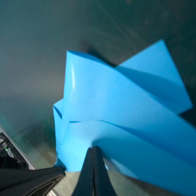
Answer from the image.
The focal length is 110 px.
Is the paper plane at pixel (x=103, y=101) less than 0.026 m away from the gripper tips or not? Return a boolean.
false
